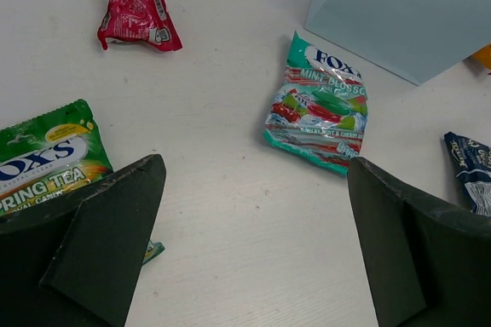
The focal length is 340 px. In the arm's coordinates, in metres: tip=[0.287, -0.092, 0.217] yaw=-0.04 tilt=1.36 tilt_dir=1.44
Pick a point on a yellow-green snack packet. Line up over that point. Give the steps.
Yellow-green snack packet: pixel (52, 152)
Going straight down, the gripper lands at: (178, 228)
Offset right in the image: about -0.115 m
Offset up in the image: about 0.049 m
Image right, in the arm's axes = (cos(yaw), sin(yaw)) = (cos(-0.04), sin(-0.04)) = (0.999, -0.040)
Image up, in the arm's axes = (-sin(yaw), cos(yaw)) = (0.040, 0.999)
Move = offset right * image right + offset up * image up = -0.115 * (0.999, -0.040) + 0.049 * (0.040, 0.999) = (-0.113, 0.054) m
Target = tip + move = (0.287, -0.092) + (-0.113, 0.054) = (0.174, -0.038) m
Distance to move = sqrt((-0.113)^2 + 0.054^2) = 0.125 m
Lined up already (within 0.02 m)? 0.125 >= 0.02, so no
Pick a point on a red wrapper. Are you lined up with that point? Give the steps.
Red wrapper: pixel (137, 16)
Going straight down, the gripper lands at: (178, 228)
Offset right in the image: about -0.074 m
Offset up in the image: about 0.202 m
Image right, in the arm's axes = (cos(yaw), sin(yaw)) = (cos(-0.04), sin(-0.04)) = (0.999, -0.040)
Image up, in the arm's axes = (-sin(yaw), cos(yaw)) = (0.040, 0.999)
Move = offset right * image right + offset up * image up = -0.074 * (0.999, -0.040) + 0.202 * (0.040, 0.999) = (-0.066, 0.205) m
Target = tip + move = (0.287, -0.092) + (-0.066, 0.205) = (0.221, 0.113) m
Distance to move = sqrt((-0.066)^2 + 0.205^2) = 0.215 m
Lined up (within 0.02 m)? 0.215 >= 0.02, so no
